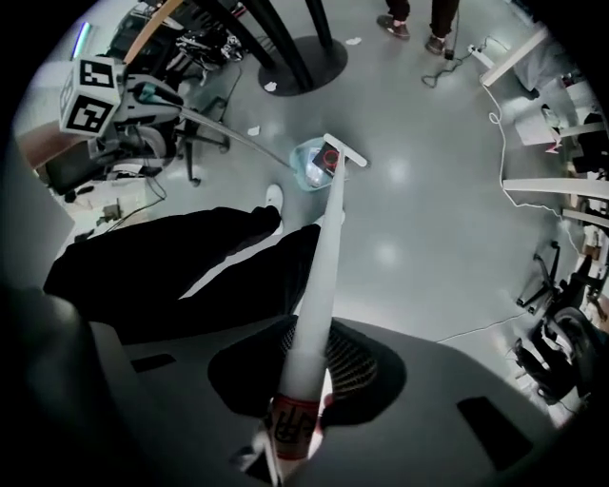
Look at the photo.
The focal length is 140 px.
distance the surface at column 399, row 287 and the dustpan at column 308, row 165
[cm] 85.8 centimeters
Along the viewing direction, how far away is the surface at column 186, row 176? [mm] 1006 millimeters
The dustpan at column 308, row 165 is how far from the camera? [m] 0.696 meters
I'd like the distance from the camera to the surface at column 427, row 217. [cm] 60.3 centimeters
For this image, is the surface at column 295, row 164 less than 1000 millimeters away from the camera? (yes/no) Yes
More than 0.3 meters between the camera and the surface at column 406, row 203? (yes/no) Yes
